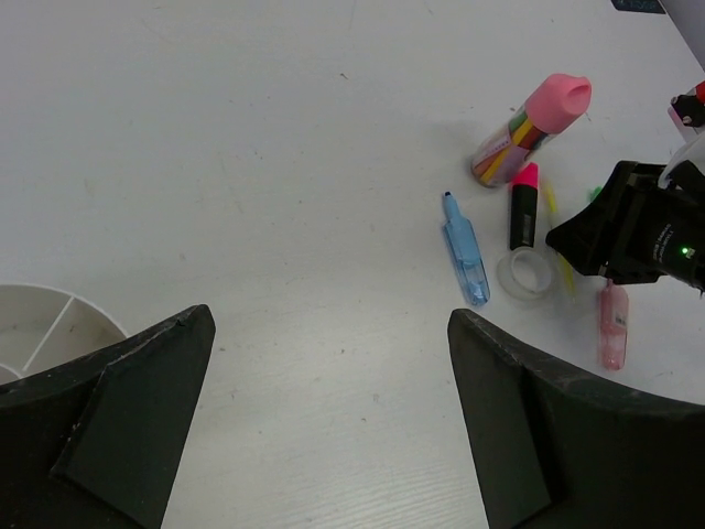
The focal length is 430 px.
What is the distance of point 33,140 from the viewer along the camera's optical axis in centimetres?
34.9

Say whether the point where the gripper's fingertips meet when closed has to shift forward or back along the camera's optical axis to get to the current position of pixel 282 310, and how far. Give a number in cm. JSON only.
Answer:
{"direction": "forward", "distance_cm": 20.2}

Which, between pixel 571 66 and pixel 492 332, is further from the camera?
pixel 571 66

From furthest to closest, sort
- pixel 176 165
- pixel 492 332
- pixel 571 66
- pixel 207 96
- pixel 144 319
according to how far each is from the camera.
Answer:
1. pixel 571 66
2. pixel 207 96
3. pixel 176 165
4. pixel 144 319
5. pixel 492 332

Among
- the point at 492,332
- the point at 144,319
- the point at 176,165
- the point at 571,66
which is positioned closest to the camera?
the point at 492,332

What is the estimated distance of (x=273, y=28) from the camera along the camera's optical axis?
1.502ft

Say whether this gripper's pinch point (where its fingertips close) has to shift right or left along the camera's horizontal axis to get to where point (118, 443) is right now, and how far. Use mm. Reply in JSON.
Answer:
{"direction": "left", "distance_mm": 42}

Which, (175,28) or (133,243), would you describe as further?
(175,28)

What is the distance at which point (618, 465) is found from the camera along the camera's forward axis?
0.06 meters

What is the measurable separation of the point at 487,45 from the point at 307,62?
241 millimetres

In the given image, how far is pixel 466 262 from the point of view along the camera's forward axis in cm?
39.9

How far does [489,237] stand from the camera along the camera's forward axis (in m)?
0.43

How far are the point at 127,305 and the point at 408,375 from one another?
0.23 metres

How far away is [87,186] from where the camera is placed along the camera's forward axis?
0.35 m

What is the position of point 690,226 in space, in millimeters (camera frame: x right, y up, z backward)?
(246, 30, -304)

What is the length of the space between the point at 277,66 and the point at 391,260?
233 mm

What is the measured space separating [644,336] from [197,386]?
0.47m

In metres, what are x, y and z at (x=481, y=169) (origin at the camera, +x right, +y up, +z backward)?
(0.140, 0.101, -0.437)

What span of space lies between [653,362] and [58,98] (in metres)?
0.61

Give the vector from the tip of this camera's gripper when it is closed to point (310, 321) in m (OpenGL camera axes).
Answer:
(-0.023, -0.026, -0.205)

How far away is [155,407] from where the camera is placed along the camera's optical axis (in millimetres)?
108

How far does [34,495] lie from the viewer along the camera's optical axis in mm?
69

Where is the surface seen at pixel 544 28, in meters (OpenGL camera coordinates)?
(0.273, 0.327, -0.582)

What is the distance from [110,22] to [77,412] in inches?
17.97

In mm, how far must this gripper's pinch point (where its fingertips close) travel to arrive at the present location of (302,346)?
203

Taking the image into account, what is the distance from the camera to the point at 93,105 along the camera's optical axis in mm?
373

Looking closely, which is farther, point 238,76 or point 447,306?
point 238,76
